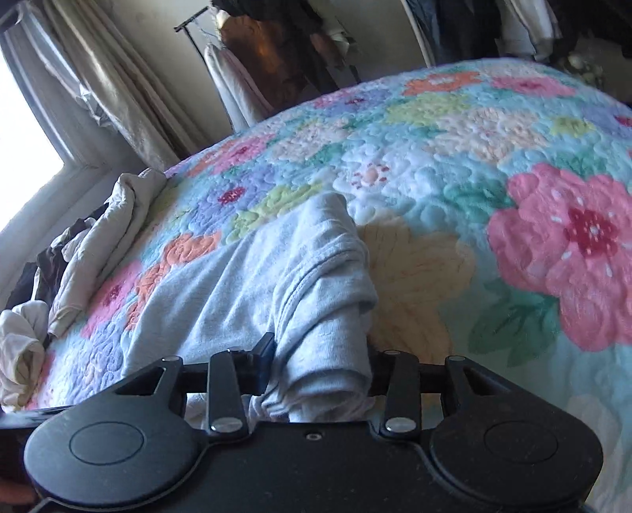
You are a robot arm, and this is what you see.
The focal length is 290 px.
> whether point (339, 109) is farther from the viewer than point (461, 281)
yes
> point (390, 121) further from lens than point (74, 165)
no
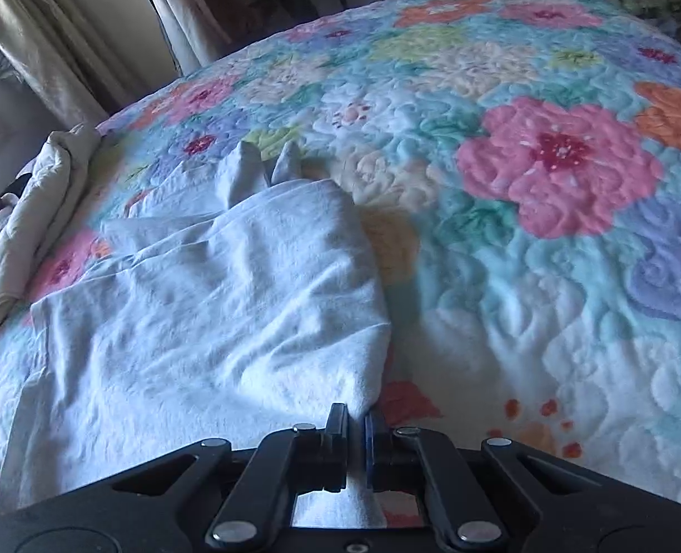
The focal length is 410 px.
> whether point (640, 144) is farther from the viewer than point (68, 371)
no
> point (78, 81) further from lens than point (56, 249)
yes
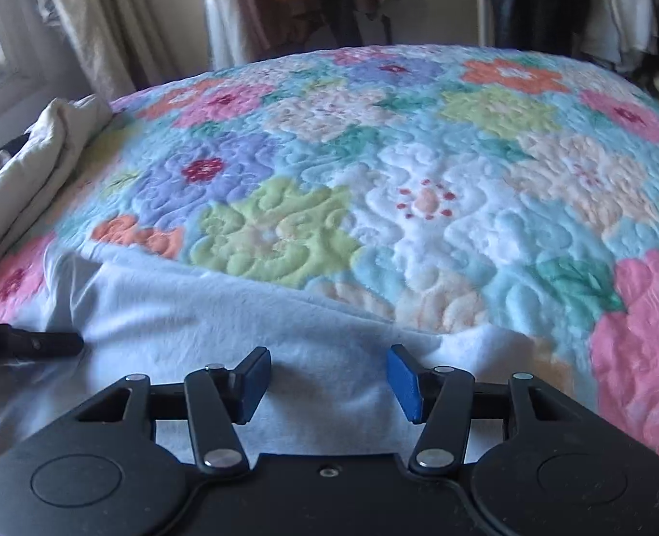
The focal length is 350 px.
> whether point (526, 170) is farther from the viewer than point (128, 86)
no
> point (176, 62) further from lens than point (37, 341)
yes
